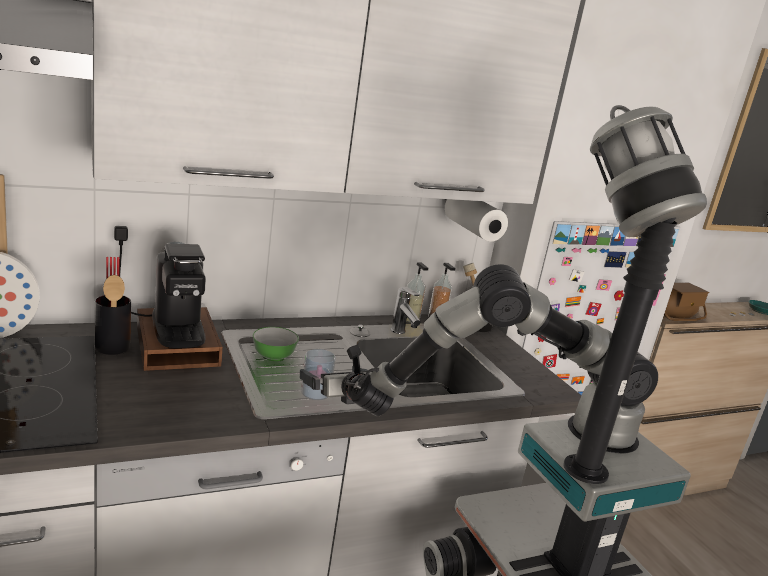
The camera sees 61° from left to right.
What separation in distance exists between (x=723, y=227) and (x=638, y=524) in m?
1.345

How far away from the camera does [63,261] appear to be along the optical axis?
5.995 ft

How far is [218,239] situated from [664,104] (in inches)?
60.35

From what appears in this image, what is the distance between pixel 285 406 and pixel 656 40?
1620 millimetres

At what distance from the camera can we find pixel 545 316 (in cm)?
127.4

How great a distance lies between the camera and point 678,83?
2190mm

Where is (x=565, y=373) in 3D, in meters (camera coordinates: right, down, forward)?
(0.691, 0.326, 2.495)

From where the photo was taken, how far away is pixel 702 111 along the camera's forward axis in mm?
2278

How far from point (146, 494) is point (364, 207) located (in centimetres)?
107.5

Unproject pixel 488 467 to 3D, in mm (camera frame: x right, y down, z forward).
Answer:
(306, 526, 1918)

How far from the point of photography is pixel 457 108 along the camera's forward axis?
1730mm

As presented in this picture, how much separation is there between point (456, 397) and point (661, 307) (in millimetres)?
1187

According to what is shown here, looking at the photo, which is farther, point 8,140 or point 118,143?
point 8,140

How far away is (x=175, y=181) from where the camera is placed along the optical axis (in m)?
1.521

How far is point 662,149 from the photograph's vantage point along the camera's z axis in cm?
111.9

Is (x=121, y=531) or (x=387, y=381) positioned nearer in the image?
(x=387, y=381)

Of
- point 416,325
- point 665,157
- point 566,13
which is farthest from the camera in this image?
point 416,325

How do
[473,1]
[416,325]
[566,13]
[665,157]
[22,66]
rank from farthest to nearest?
[416,325] > [566,13] > [473,1] > [22,66] > [665,157]

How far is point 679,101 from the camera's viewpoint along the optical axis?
7.287 feet

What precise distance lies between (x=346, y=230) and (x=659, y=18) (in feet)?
3.912

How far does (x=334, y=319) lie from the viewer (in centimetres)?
221.0

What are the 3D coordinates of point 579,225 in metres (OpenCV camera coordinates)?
(0.668, -0.214, 2.238)

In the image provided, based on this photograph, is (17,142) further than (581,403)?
Yes
